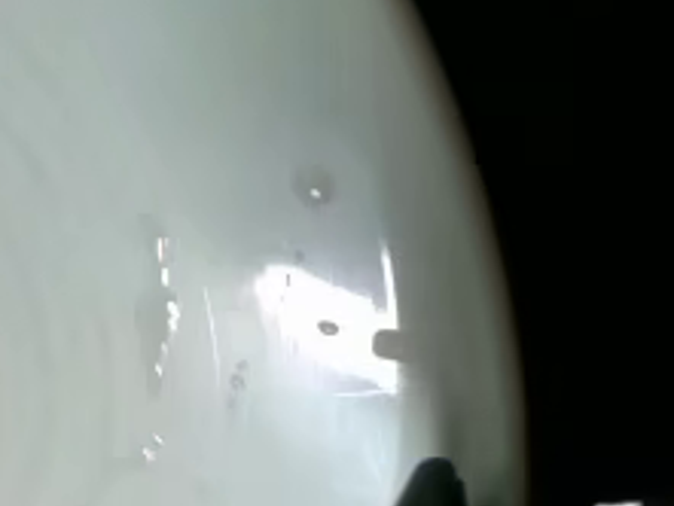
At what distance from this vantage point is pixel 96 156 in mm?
106

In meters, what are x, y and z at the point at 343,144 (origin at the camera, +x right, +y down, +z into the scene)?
(0.001, -0.011, 0.096)

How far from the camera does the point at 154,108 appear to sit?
10.2 cm

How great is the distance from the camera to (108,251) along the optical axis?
0.109m

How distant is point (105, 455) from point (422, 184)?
0.163 feet

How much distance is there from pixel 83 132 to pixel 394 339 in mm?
39

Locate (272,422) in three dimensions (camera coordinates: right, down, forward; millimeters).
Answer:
(-6, 18, 109)

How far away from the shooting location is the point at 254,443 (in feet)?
0.362

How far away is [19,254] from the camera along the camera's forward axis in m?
0.113

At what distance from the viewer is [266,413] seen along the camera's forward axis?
10.9 cm

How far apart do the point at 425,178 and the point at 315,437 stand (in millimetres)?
32

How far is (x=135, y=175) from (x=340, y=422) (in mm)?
33

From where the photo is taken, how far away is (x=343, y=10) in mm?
92

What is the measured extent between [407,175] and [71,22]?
1.47 inches

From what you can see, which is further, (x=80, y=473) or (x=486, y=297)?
(x=80, y=473)

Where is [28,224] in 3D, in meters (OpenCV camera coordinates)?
(-0.032, -0.003, 0.111)

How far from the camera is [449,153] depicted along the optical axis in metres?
0.093

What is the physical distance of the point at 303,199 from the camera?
0.328ft
